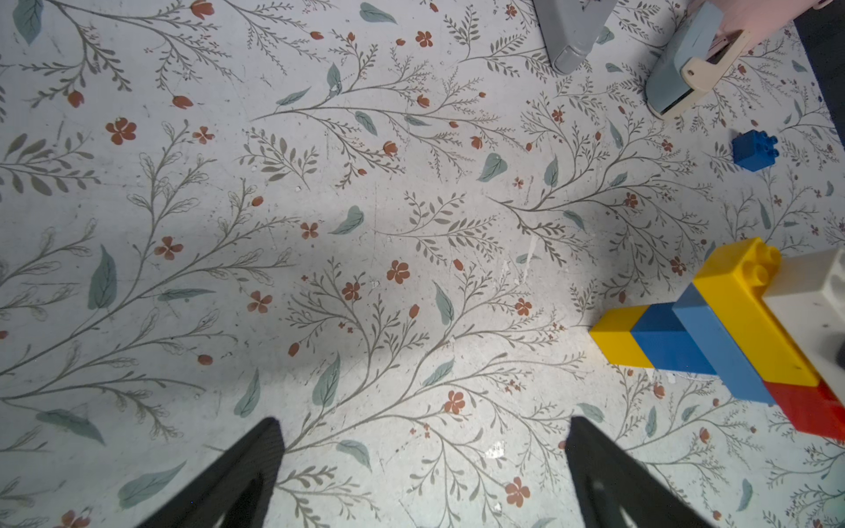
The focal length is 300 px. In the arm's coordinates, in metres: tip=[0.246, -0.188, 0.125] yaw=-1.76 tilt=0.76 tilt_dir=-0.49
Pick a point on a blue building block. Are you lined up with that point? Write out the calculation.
Blue building block: at (743, 382)
Where the gripper would land if it went straight down: (377, 385)
Error right in the image: about 0.194 m
Error up in the image: about 0.004 m
Image right, in the arm's axes = (cos(yaw), sin(yaw)) = (cos(-1.76), sin(-1.76)) = (-0.188, -0.982)
Image up, in the arm's axes = (-sin(yaw), cos(yaw)) = (0.982, -0.188)
Move = error right * image right + error up * image up = 0.194 * (-0.188, -0.982) + 0.004 * (0.982, -0.188) = (-0.033, -0.191) m
New position = tip + move = (0.246, -0.188) + (-0.033, -0.191) = (0.213, -0.379) m
Length of the move = sqrt((-0.033)^2 + (-0.191)^2) = 0.194 m
Lined up (within 0.02 m)? 0.194 >= 0.02, so no
